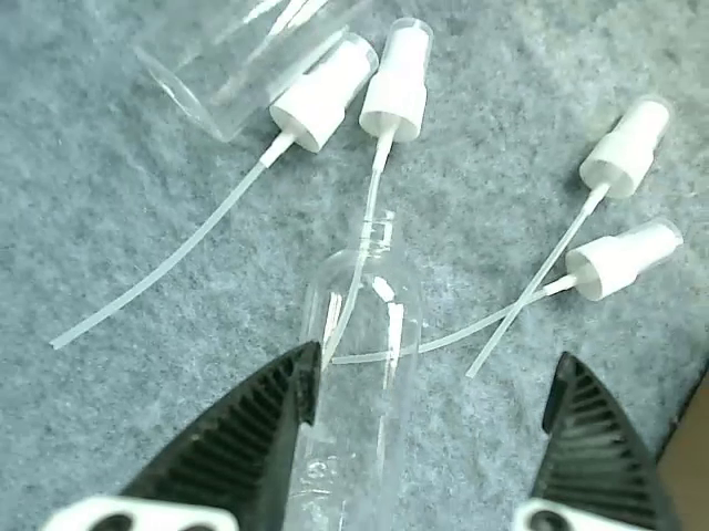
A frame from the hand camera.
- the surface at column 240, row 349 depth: 0.19 metres
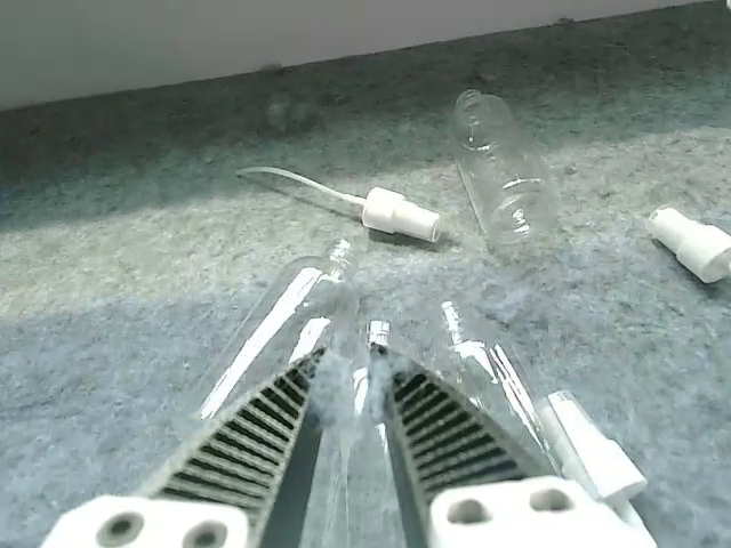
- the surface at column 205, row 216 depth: 0.32 metres
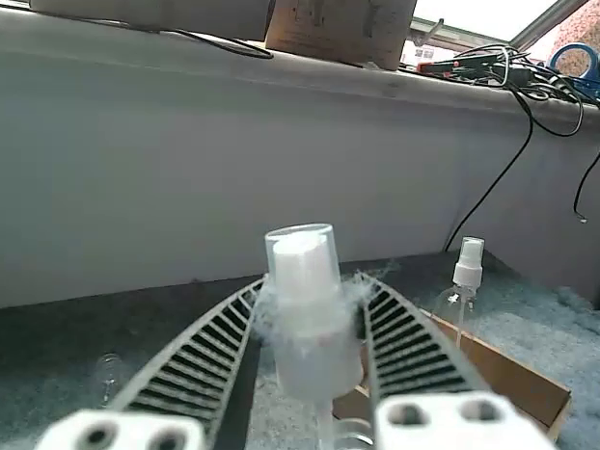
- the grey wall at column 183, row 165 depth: 0.46 metres
